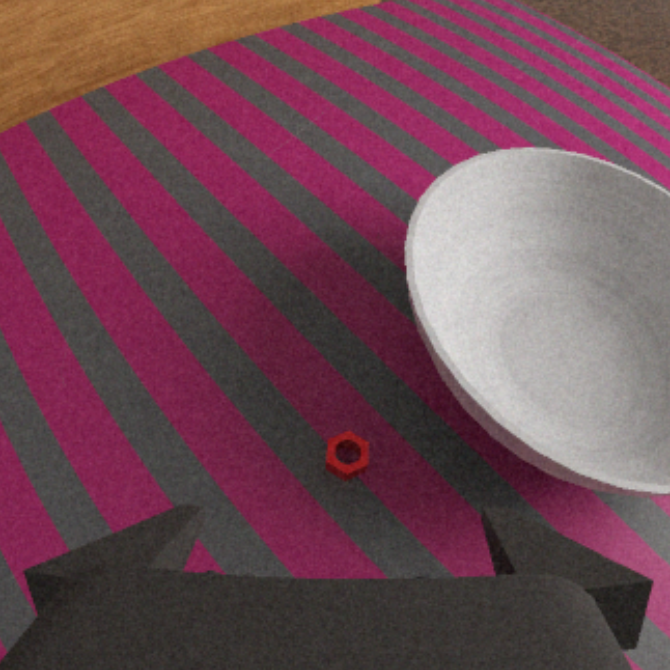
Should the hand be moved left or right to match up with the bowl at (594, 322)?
right

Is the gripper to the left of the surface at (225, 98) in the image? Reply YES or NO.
NO

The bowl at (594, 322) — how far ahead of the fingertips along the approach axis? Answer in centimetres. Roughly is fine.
about 15 centimetres

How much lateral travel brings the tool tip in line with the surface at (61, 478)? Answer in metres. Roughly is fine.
left: 0.12 metres

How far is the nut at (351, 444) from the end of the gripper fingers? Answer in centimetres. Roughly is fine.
about 9 centimetres

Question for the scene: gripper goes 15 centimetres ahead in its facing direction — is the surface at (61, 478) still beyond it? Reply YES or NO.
NO

